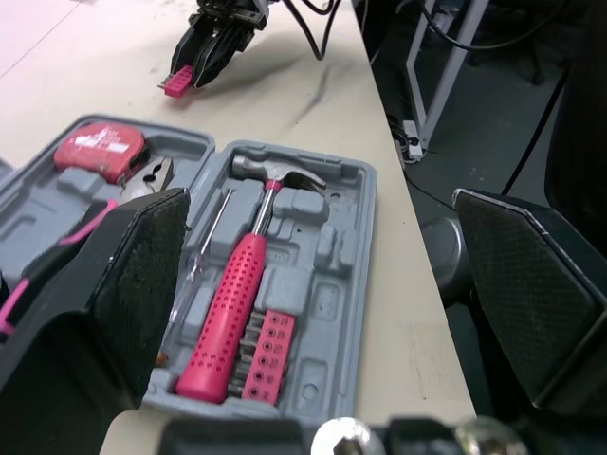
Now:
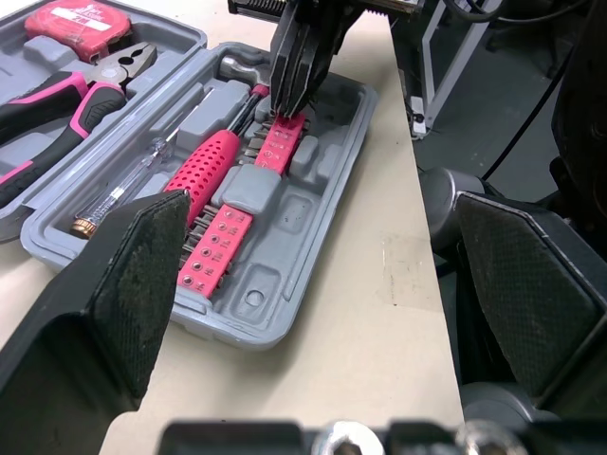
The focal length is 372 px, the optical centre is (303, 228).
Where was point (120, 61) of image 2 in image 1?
[145, 179]
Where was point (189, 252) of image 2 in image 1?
[248, 363]
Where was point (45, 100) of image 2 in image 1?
[91, 234]
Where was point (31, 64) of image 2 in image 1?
[66, 196]
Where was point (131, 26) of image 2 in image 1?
[145, 140]
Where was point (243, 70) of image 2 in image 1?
[253, 167]
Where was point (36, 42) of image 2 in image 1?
[68, 174]
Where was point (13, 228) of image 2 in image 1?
hidden
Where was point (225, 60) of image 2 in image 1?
[235, 160]
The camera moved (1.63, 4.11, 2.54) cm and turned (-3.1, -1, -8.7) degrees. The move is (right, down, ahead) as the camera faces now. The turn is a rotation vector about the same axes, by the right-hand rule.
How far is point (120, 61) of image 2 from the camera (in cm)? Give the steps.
In image 1: (145, 179)
Lens distortion: small
Without the rotation = (145, 179) rotated by (3.1, 1, 8.7) degrees = (162, 136)
Shift in y = 136 - 61 = 75 px
Pixels from centre = 136 - 228 = -92 px
Depth = (focal length * move down - pixels from centre * move ahead) / shift = (372 * 4.11 - (-92) * 2.54) / 75 = (1528.92 - (-233.68)) / 75 = 1762.6 / 75 = 23.5 cm
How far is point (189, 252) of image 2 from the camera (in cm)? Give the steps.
In image 1: (248, 363)
Lens distortion: small
Without the rotation = (248, 363) rotated by (3.1, 1, 8.7) degrees = (238, 331)
Shift in y = 331 - 252 = 79 px
Pixels from centre = 331 - 228 = 103 px
Depth = (focal length * move down - pixels from centre * move ahead) / shift = (372 * 4.11 - 103 * 2.54) / 79 = (1528.92 - 261.62) / 79 = 1267.3 / 79 = 16.0 cm
